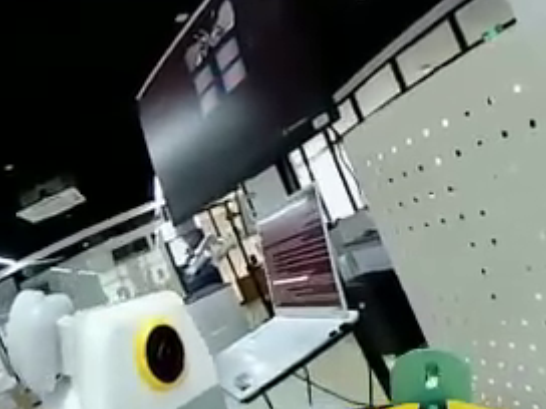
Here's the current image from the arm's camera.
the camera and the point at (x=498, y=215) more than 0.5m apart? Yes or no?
no
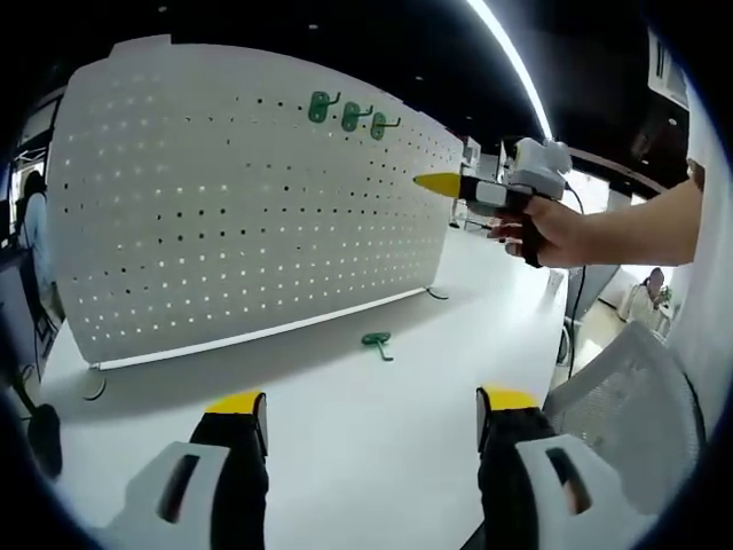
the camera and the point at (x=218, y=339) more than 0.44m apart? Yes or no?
no
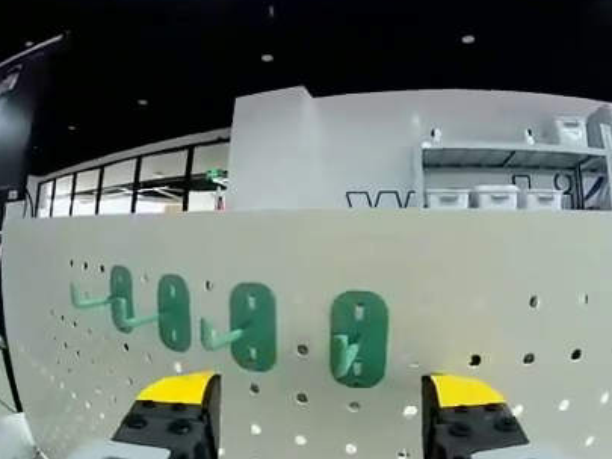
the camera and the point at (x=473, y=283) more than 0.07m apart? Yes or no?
yes
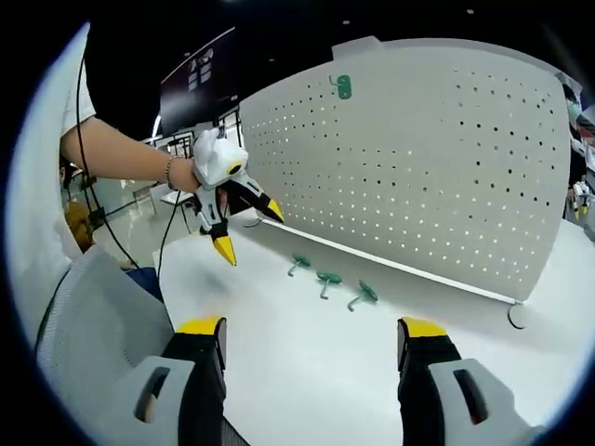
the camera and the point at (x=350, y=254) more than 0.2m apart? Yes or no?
yes
